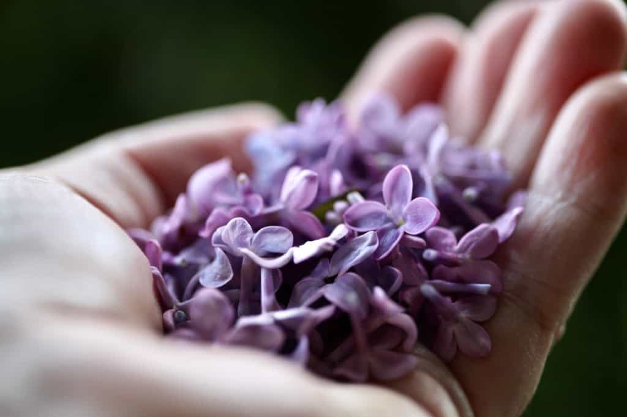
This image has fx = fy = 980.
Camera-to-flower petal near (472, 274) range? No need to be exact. 0.15m
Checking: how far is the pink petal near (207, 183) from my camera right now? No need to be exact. 0.17m
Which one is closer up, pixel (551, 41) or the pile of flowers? the pile of flowers
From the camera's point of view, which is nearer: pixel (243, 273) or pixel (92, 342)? pixel (92, 342)
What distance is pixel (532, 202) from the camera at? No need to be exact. 0.17m
